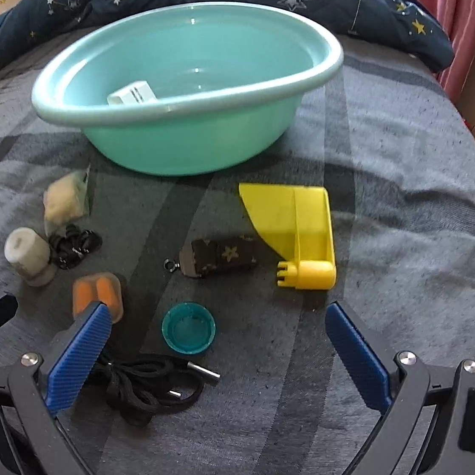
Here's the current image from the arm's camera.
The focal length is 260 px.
farther object (the teal cap at (188, 328) | the white box at (133, 93)):
The white box
closest to lens, the teal basin at (178, 111) or the bagged yellowish sponge at (65, 198):
The teal basin
the yellow plastic scoop at (296, 225) depth (from camera):
164 millimetres
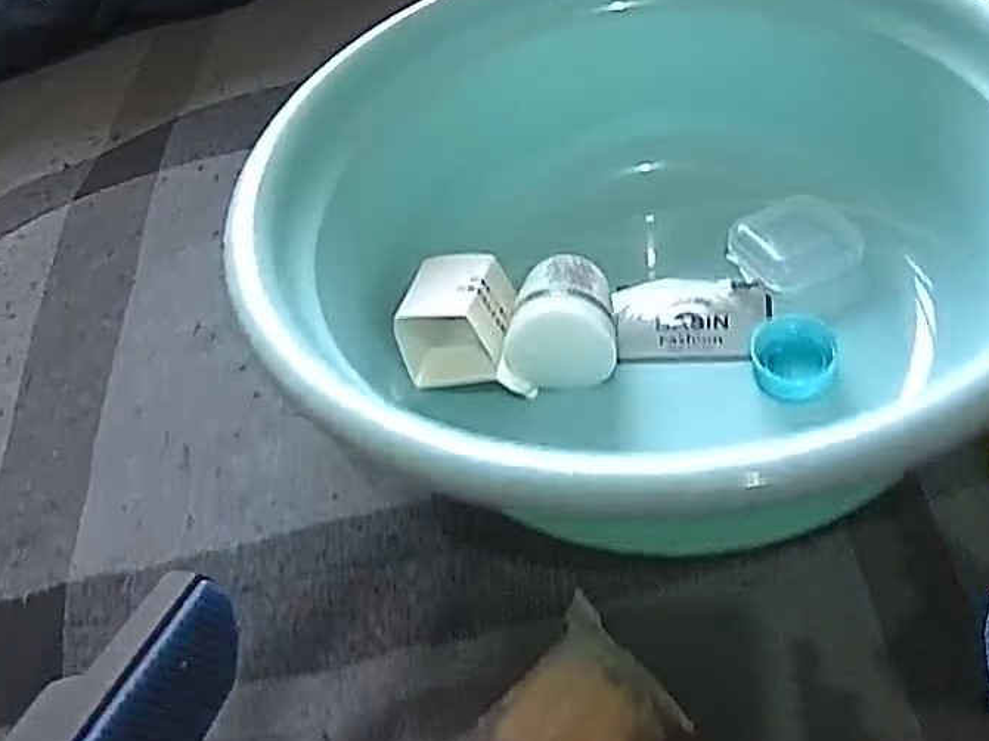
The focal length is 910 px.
farther object (the card at (695, 322) | the teal basin at (679, 462)):
The card
the white jar at (560, 318) depth (from camera):
295 millimetres
